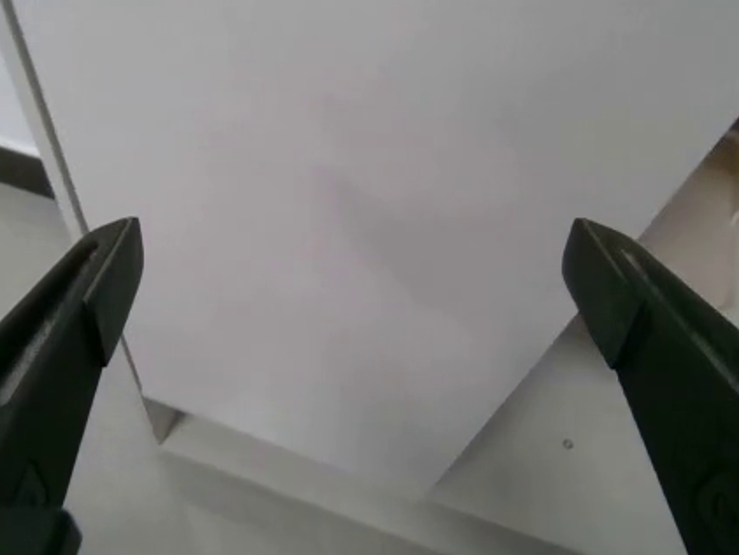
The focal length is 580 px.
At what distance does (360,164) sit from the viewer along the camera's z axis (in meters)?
0.26

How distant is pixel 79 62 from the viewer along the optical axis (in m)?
0.25

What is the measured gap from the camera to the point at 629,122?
0.699 feet

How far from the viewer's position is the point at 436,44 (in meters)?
0.21

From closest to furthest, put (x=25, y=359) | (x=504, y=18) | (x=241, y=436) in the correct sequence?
1. (x=25, y=359)
2. (x=504, y=18)
3. (x=241, y=436)

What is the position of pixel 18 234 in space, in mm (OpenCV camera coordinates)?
(-465, -57, 722)

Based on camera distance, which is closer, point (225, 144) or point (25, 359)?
point (25, 359)

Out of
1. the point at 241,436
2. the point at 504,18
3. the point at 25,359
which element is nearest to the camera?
the point at 25,359

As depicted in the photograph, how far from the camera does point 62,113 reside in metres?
0.27

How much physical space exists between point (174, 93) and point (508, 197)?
0.15 meters

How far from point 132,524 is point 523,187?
54.3 centimetres

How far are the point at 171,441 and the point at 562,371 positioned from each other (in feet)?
1.39

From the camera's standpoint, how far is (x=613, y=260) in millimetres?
117

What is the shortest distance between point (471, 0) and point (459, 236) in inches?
4.37

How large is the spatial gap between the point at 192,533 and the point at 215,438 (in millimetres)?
97

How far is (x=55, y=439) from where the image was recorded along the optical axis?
8.5 cm

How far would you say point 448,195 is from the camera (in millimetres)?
260

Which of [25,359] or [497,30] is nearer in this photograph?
[25,359]

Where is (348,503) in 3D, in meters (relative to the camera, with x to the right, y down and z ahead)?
(-0.024, 0.244, 0.627)

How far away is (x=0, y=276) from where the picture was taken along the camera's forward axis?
69.0 centimetres

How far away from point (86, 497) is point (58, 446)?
23.29 inches

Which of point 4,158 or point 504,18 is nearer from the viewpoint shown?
point 504,18

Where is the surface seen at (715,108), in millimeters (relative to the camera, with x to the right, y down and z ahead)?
(115, -57, 201)
